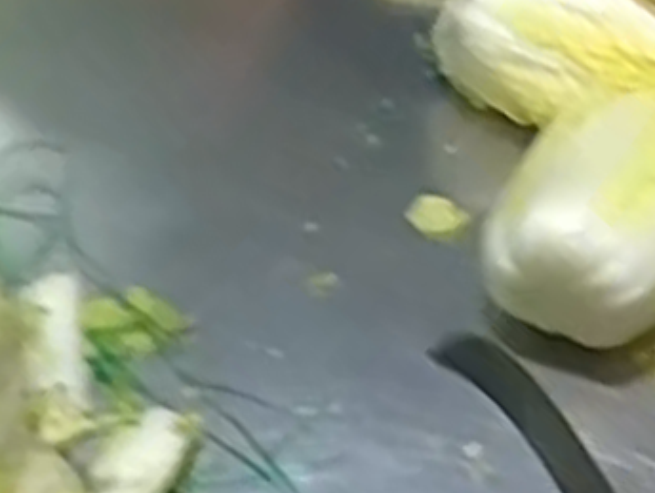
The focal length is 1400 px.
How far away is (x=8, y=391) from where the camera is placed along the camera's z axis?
59.6cm

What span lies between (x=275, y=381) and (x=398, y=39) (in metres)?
0.306

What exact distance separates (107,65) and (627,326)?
1.483 ft

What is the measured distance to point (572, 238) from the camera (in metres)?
0.734

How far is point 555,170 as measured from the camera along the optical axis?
74.6cm

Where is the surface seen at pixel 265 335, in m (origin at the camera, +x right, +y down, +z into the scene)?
(-0.034, 0.049, 0.768)

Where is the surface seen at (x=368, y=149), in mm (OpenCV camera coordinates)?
(26, -61, 869)

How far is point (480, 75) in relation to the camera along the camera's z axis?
0.855 meters

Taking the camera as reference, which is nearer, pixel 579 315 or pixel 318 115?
pixel 579 315

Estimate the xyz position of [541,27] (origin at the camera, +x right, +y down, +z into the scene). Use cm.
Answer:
(13.0, -13.2, 83.6)

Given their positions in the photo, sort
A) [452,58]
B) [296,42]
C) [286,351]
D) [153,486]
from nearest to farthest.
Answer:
[153,486] → [286,351] → [452,58] → [296,42]

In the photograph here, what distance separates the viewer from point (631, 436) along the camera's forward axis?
2.356 ft

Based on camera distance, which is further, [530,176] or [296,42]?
[296,42]

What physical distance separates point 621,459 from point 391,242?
19.5 centimetres

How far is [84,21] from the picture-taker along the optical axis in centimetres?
100.2

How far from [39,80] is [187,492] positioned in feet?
1.392

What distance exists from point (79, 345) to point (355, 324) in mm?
151

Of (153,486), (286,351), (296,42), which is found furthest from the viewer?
(296,42)

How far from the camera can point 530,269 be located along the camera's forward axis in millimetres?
733

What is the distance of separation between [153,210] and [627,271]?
0.289 metres

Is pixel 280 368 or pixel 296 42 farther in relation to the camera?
pixel 296 42

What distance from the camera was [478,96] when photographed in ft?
2.837

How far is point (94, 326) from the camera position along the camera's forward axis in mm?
773
